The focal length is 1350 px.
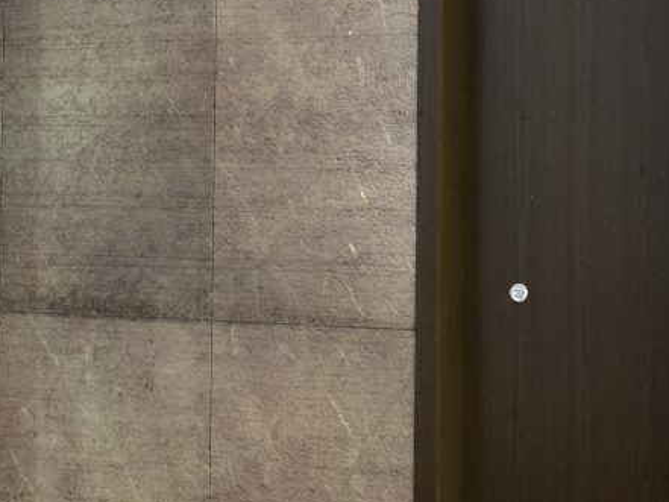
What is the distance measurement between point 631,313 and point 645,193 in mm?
342

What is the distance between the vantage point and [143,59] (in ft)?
13.5

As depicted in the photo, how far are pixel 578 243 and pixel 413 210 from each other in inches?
19.4

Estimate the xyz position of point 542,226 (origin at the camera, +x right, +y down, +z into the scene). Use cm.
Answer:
(60, -7, 389)

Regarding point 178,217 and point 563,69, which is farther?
point 178,217

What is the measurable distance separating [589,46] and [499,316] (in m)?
0.83

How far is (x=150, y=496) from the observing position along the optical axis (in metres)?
4.16

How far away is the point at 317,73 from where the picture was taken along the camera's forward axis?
3890 mm

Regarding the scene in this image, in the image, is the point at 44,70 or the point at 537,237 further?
the point at 44,70

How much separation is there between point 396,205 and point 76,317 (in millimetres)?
1107

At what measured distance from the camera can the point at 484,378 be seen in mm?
3981

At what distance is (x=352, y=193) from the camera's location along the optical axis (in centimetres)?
386

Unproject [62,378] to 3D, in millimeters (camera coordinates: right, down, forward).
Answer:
(-831, 386, 4270)

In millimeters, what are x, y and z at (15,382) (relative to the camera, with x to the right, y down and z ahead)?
(-988, 405, 4340)

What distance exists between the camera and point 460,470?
157 inches

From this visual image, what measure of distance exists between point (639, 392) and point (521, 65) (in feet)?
3.26

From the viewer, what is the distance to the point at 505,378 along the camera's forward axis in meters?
3.96

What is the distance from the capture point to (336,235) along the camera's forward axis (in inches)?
153

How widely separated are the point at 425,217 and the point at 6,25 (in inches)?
60.2

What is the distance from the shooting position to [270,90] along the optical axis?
3.95m
